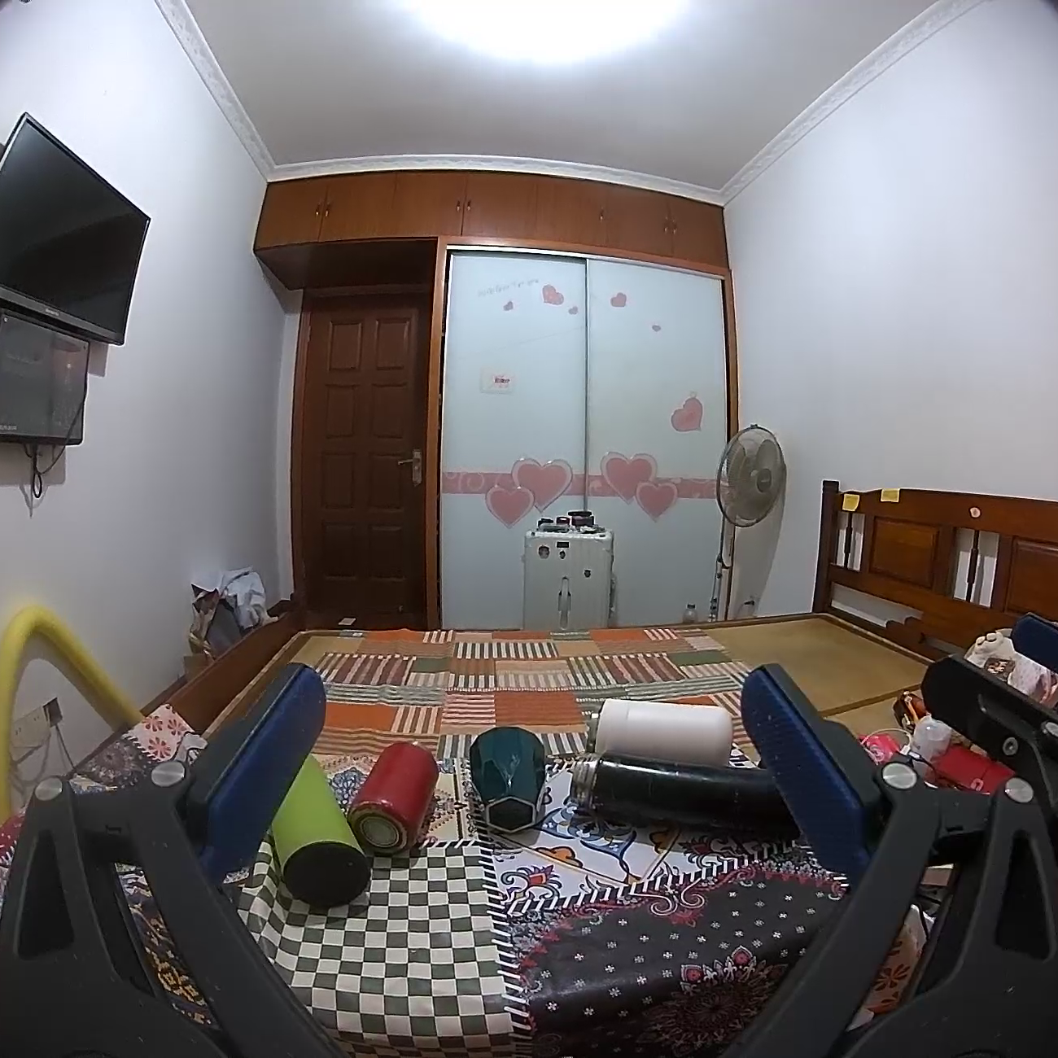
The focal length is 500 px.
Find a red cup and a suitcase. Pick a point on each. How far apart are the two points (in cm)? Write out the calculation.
Red cup: pixel (393, 798), depth ≈ 34.6 cm
Suitcase: pixel (570, 579), depth ≈ 203.6 cm
Offset in the image plane ≈ 26.4 cm
Depth offset = 203.6 − 34.6 = 169.0 cm
Total distance = √(offset in the image plane² + depth offset²) = √(26.4² + 169.0²) = 171.0 cm
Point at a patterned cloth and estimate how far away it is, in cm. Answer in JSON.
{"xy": [404, 937], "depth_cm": 24.4}
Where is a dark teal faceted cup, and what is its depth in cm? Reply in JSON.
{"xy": [507, 778], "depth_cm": 38.5}
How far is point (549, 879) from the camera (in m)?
0.32
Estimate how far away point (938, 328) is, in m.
1.07
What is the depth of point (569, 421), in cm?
238.4
